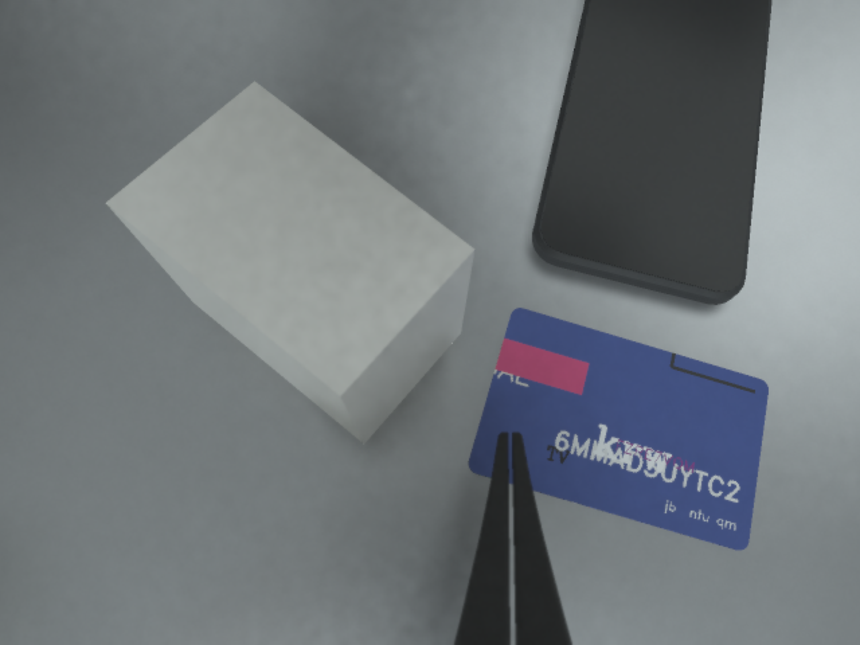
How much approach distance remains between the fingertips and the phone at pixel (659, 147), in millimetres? 101 millimetres
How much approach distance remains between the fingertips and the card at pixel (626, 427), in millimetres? 38 millimetres
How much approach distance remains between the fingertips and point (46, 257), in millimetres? 57 millimetres
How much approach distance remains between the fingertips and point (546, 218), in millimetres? 76 millimetres
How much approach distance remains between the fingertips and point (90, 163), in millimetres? 81 millimetres
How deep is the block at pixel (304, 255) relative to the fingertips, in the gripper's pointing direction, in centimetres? 0.5 centimetres
